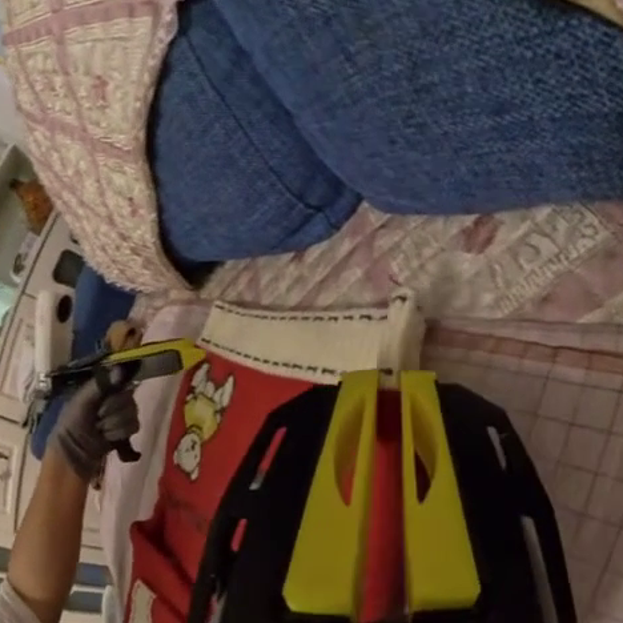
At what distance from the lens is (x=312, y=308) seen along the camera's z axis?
15.22 inches

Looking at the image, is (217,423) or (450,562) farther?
(217,423)

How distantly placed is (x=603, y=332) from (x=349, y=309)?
0.22 metres

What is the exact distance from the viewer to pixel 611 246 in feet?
0.56

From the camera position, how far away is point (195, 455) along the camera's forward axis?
428mm

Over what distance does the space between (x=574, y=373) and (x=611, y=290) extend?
5.4cm

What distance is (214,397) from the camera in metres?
0.44

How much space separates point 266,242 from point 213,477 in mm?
274

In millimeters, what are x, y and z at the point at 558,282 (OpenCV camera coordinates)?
(146, -22, 191)

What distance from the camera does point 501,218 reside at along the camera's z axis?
248mm

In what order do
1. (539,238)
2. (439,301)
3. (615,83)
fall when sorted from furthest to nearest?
1. (439,301)
2. (539,238)
3. (615,83)

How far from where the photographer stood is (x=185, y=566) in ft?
1.20

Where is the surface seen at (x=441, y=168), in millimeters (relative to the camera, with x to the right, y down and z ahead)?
(70, -85, 200)

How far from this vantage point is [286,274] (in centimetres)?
46.6

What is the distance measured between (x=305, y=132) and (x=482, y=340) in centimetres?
23.0

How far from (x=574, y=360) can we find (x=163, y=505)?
52.3 centimetres

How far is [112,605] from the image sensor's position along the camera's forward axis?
1.34 m

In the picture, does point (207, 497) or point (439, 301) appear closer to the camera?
point (439, 301)

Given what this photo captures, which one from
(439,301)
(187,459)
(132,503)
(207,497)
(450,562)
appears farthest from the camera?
(132,503)

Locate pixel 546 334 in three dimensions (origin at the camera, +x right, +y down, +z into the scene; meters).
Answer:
(0.132, 0.010, 0.182)

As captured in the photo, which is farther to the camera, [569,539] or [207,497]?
[207,497]

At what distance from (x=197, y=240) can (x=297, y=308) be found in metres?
0.19

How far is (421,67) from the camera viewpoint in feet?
0.47
